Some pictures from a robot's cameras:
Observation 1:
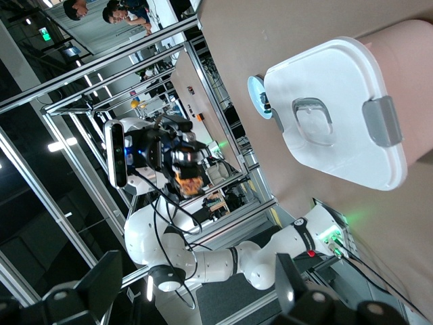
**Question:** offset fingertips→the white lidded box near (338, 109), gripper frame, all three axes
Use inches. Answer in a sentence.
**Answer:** Reaching the white lidded box near (338, 109) means the fingers travel 8 inches to the right, 5 inches up and 10 inches forward.

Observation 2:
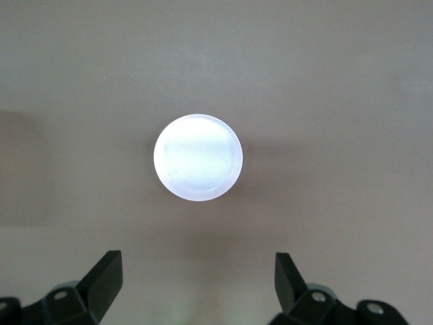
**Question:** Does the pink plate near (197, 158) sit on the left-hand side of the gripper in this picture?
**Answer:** Yes

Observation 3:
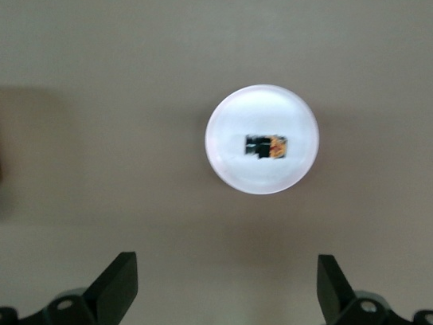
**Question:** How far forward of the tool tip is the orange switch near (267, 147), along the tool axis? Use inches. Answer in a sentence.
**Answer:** Counting only the direction the gripper points, the orange switch near (267, 147) is ahead of the jaw tips by 14 inches.

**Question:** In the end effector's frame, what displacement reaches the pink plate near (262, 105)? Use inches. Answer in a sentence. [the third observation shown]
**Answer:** The TCP reaches the pink plate near (262, 105) after a tool-frame translation of 1 inch to the right, 4 inches up and 14 inches forward.

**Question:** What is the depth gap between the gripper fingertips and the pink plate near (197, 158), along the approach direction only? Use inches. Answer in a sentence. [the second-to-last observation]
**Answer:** The along-axis distance from the fingertips to the pink plate near (197, 158) works out to 16 inches.

